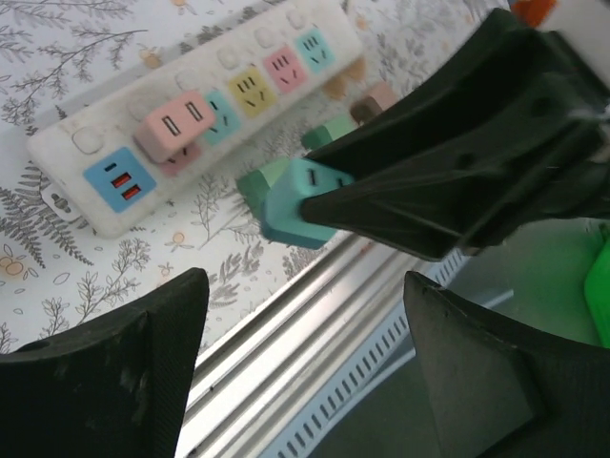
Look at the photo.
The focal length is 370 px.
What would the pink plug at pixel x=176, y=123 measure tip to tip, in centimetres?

~5.1 centimetres.

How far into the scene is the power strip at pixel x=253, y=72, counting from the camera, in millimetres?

~306 millimetres.

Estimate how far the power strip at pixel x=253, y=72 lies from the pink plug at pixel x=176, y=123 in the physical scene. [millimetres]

~111 millimetres.

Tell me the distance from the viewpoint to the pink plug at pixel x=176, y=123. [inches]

~8.9 inches.

